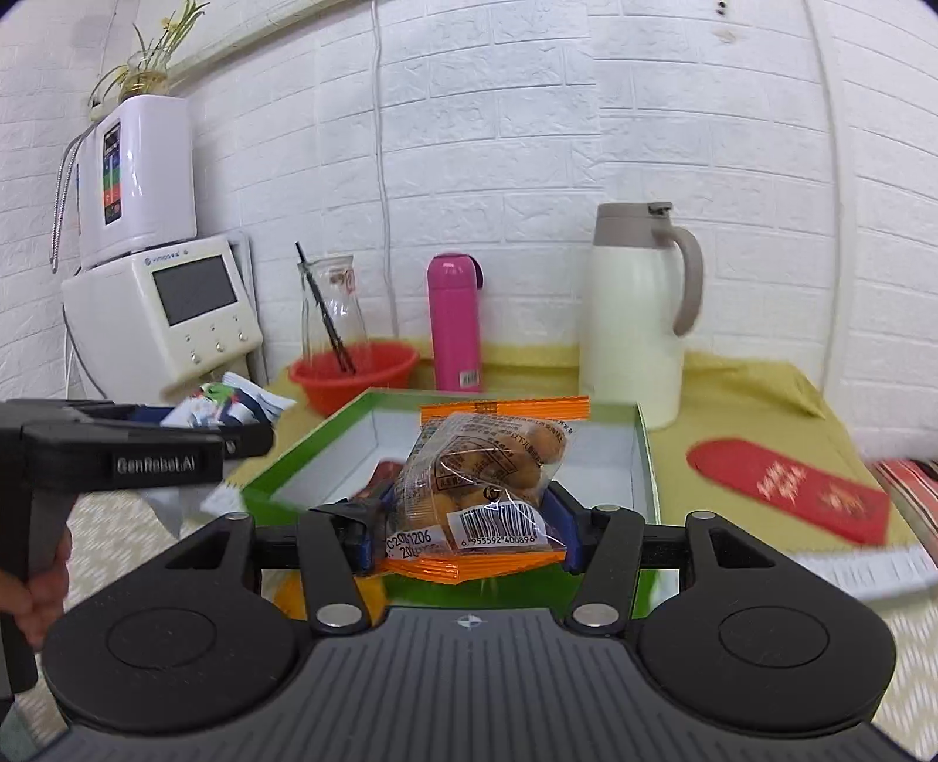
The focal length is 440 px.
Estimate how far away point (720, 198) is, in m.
0.474
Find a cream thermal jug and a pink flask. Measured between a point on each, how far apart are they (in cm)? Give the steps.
Cream thermal jug: pixel (643, 292), depth ≈ 44.3 cm
Pink flask: pixel (454, 276), depth ≈ 54.1 cm
Offset across the image ≈ 21.1 cm
Depth offset = 54.1 - 44.3 = 9.8 cm
Straight-line distance = √(offset across the image² + depth offset²) = √(21.1² + 9.8²) = 23.3 cm
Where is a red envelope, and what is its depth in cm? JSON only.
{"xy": [763, 472], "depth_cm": 36.1}
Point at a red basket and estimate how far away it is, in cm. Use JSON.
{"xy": [330, 390], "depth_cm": 53.1}
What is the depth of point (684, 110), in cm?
44.6
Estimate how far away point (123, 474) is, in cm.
11.4
